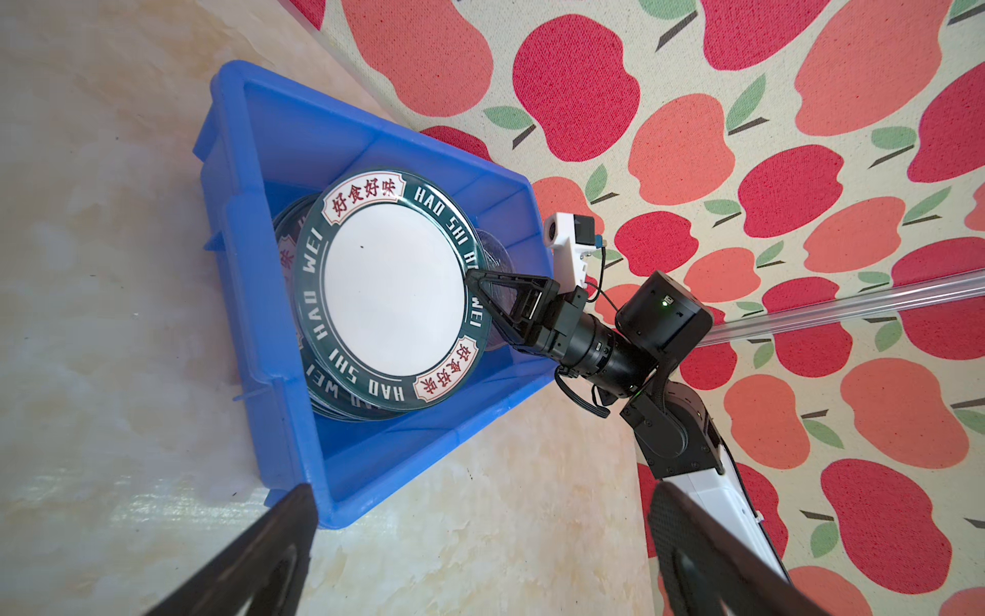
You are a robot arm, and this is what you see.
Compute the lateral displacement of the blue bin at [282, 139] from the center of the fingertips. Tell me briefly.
About 13.9 centimeters to the left, I think.
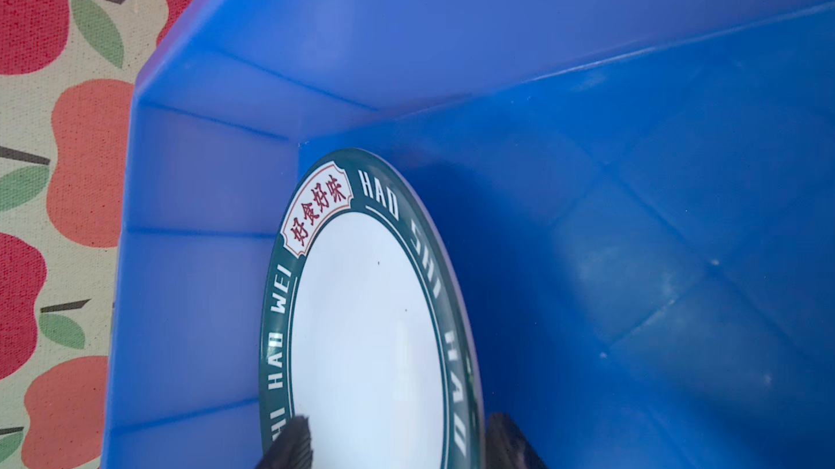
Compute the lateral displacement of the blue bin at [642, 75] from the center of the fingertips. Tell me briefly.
About 7.2 centimeters to the right, I think.
